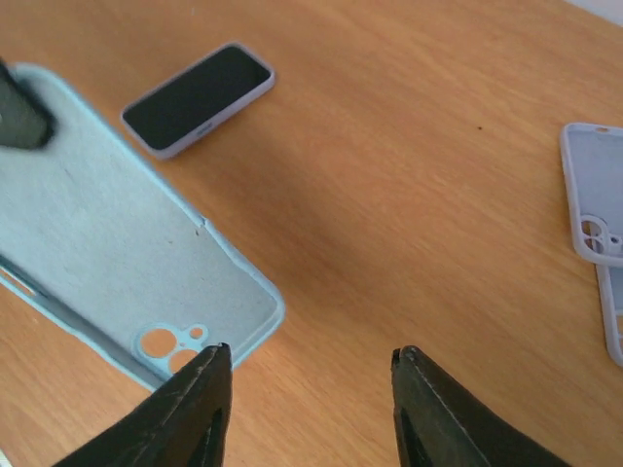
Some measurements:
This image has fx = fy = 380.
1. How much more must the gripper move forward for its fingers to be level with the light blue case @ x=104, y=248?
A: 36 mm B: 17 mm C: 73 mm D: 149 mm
C: 73 mm
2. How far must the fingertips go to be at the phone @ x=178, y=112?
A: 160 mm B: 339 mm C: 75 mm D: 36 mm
B: 339 mm
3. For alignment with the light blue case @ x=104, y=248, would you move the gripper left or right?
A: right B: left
B: left
